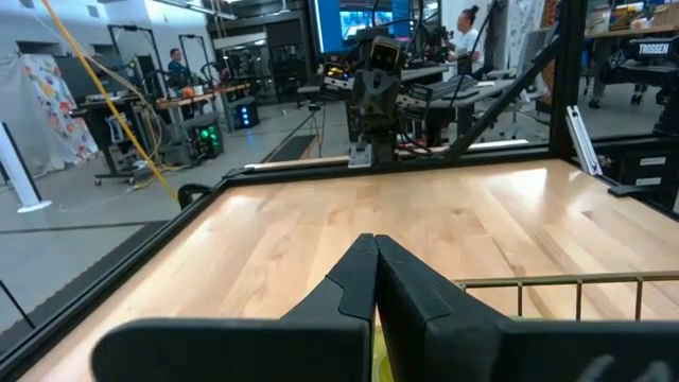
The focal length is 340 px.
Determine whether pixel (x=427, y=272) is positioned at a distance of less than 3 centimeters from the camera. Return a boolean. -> False
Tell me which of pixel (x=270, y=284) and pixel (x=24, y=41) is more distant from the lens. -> pixel (x=24, y=41)
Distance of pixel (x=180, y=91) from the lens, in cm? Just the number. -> 472
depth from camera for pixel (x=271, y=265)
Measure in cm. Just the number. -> 46
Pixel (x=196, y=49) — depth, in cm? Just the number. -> 516
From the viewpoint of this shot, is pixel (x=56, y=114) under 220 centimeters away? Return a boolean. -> False
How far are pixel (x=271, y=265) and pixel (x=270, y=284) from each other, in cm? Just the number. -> 4
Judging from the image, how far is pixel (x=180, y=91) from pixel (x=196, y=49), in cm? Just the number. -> 89
